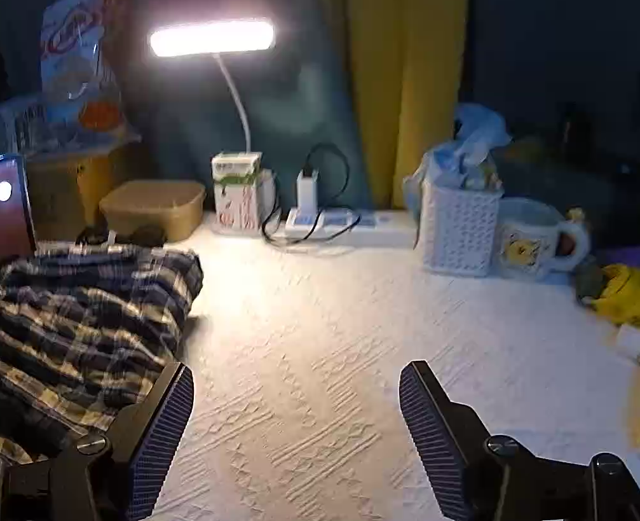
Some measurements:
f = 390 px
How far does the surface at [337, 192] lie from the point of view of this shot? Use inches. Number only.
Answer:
22.7
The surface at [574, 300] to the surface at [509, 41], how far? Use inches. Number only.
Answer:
16.3
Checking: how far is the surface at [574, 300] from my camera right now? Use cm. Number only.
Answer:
42.0
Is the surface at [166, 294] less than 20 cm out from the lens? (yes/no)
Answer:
no
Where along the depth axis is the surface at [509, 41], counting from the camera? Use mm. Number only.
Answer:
511
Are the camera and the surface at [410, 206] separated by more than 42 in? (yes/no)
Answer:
no
